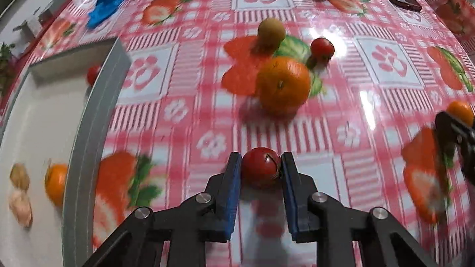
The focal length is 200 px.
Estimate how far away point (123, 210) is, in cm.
10.6
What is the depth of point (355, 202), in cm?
11.2
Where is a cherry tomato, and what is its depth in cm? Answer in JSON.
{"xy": [323, 48], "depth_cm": 16.2}
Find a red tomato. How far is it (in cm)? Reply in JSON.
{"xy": [260, 164], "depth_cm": 10.7}
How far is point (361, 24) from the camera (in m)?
0.210
